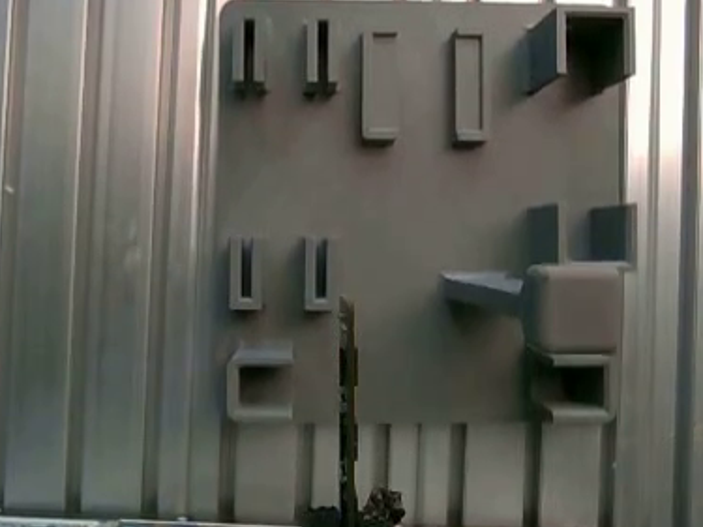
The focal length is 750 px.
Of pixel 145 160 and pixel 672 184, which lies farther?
pixel 672 184

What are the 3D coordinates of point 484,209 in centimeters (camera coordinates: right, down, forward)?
(6.8, -2.8, 38.5)

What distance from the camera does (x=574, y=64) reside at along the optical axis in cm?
38.9

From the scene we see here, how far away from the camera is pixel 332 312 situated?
37.8 cm

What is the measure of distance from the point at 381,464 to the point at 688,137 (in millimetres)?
236

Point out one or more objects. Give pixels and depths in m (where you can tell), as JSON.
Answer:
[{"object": "ram", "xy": [349, 391]}, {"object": "plate", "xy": [417, 203], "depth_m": 0.382}]

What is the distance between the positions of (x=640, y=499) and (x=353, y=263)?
0.195 metres

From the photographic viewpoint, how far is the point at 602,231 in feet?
1.233

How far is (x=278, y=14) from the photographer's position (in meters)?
0.374

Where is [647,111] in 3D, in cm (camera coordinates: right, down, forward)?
(15.5, -8.0, 39.8)

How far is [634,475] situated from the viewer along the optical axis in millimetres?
401

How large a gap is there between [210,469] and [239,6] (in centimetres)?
23.8

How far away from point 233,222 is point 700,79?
258 mm

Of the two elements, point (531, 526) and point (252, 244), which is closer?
point (252, 244)

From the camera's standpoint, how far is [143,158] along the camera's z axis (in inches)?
14.78

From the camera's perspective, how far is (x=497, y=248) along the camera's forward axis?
386mm

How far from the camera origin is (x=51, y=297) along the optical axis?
0.373 metres
